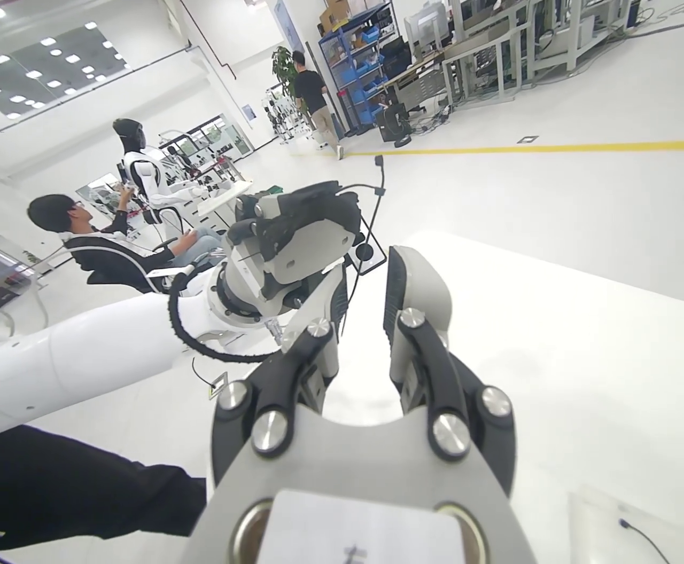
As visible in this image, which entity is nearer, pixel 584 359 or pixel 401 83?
pixel 584 359

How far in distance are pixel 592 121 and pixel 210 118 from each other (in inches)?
246.25

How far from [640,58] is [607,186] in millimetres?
2140

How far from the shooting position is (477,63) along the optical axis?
3.296 meters

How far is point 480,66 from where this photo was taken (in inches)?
129.86

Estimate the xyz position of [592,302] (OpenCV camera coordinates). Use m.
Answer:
(0.295, 0.050, 0.305)

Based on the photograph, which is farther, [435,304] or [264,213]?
[264,213]

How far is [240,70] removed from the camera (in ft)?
16.186

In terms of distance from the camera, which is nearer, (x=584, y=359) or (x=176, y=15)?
(x=584, y=359)

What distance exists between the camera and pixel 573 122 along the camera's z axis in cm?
191.8

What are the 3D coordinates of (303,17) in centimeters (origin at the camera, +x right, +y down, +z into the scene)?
(-96.1, -398.4, 386.3)

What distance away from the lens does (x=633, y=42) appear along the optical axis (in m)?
2.531

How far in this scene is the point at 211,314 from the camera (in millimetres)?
229

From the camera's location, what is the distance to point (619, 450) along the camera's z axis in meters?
0.212

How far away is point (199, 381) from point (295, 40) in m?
5.280

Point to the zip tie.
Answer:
(381, 184)

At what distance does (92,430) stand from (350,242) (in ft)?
8.377

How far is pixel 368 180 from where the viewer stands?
2.762 m

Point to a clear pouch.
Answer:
(624, 526)
